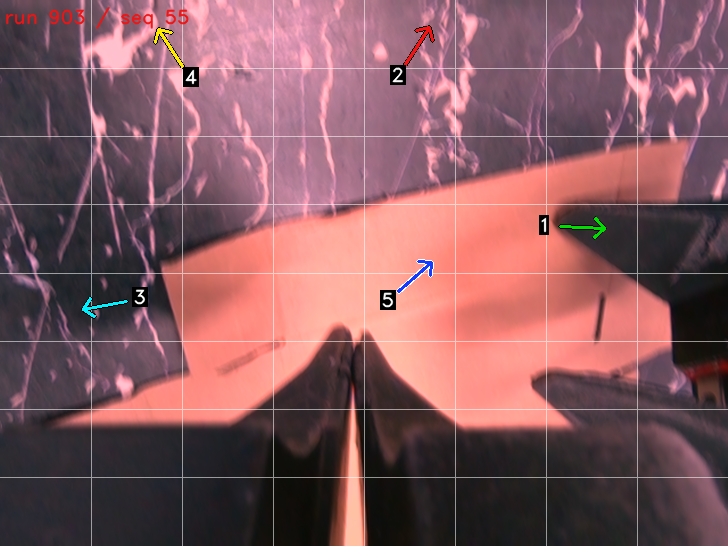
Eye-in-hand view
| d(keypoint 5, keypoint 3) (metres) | 0.131 |
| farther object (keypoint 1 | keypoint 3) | keypoint 1 |
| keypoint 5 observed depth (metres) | 0.209 |
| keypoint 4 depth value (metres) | 0.138 |
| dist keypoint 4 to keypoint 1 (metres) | 0.192 |
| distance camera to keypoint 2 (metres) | 0.172 |
